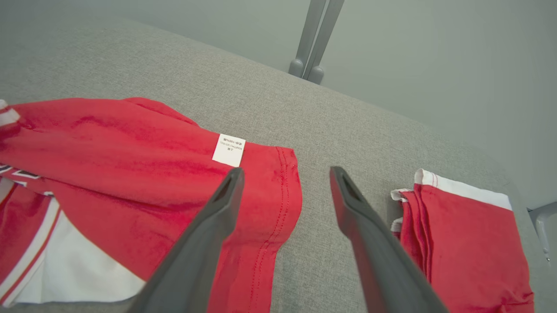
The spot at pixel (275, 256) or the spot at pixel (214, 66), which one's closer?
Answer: The spot at pixel (275, 256).
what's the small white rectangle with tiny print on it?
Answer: a fabric label or tag
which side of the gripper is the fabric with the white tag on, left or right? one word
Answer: Left
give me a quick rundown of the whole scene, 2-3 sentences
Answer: Two dark gripper fingers reach over a grey, speckled surface. Red and white fabric is spread out on the left, with a small white label showing, and a more compact red piece with a white edge sits on the right. Beyond the surface there's a plain pale grey-green area with some grey metal-looking parts.
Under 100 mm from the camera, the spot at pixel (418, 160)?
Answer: No.
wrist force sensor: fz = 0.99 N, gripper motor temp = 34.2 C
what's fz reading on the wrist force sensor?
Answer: The wrist force sensor reads fz at 0.99 N.
